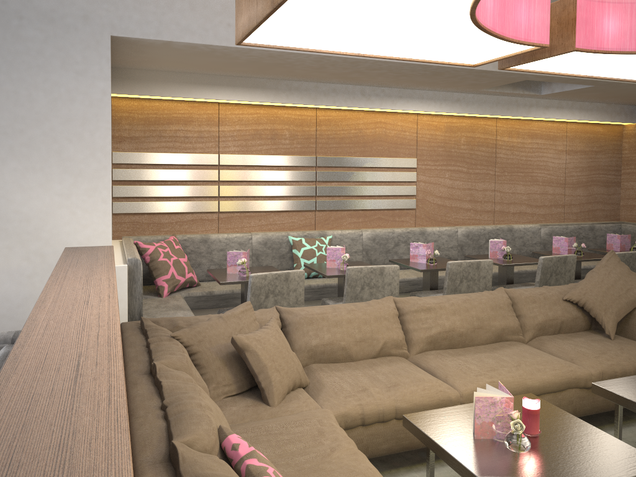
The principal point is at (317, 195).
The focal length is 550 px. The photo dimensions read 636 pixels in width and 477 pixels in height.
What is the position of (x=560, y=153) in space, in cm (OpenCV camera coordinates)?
(271, -47, 614)

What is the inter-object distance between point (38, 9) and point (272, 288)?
6.89ft

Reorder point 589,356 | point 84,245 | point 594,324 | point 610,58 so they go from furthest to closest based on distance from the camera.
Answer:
point 594,324 > point 84,245 > point 589,356 > point 610,58

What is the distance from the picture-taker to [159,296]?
403cm

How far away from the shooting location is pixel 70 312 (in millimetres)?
1487

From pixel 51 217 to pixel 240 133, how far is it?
6.53 feet

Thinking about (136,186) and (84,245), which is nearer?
(84,245)

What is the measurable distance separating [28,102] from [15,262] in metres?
0.90

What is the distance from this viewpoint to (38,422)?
0.84 meters

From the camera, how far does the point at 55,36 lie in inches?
123

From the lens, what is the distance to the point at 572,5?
2.22m

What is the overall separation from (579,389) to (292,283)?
171 cm

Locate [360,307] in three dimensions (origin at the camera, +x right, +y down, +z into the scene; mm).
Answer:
(235, 617, 3029)

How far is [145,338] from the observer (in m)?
2.50

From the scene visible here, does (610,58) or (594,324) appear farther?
(594,324)

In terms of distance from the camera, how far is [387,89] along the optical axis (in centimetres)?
512

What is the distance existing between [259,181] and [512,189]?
282 centimetres

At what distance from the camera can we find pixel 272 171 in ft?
16.2

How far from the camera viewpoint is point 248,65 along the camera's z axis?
4101 millimetres

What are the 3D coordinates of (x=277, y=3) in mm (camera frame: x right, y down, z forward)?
(-122, -576, 1649)

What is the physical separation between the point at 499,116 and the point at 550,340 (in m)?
3.07

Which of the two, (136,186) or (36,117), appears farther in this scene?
(136,186)

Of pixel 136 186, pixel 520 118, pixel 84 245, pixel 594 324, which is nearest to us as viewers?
pixel 84 245
